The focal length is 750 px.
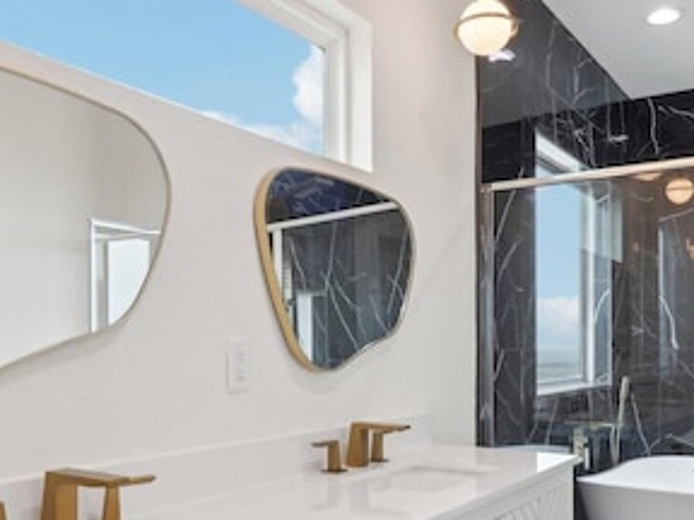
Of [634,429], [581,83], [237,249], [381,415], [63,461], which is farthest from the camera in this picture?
[581,83]

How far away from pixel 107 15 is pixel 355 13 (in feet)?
2.51

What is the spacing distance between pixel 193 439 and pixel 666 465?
1839 mm

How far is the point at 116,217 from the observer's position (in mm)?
1486

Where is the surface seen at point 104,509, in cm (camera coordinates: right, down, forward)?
(-43, 45, 131)

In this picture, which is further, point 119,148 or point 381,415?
point 381,415

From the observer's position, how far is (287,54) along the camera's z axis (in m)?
2.14

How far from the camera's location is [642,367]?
2.68 meters

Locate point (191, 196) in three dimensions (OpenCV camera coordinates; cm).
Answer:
(-33, -13, 164)

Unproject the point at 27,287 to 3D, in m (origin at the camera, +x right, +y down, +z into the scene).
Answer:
(-0.55, 0.05, 1.33)

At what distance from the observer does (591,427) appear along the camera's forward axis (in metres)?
2.68

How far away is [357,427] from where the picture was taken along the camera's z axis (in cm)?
194

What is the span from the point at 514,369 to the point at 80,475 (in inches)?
73.5

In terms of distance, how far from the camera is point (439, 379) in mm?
2462

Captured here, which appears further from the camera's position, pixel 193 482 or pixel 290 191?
pixel 290 191

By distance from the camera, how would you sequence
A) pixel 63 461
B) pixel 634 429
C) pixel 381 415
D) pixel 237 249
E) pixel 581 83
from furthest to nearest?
pixel 581 83 > pixel 634 429 > pixel 381 415 > pixel 237 249 > pixel 63 461

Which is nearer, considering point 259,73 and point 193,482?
point 193,482

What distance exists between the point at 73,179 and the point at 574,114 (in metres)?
2.72

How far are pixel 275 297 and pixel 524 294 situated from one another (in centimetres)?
130

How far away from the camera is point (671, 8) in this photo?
340 centimetres

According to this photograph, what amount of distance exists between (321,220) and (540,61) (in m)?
1.70

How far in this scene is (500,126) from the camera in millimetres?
2896

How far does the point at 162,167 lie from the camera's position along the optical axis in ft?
5.14
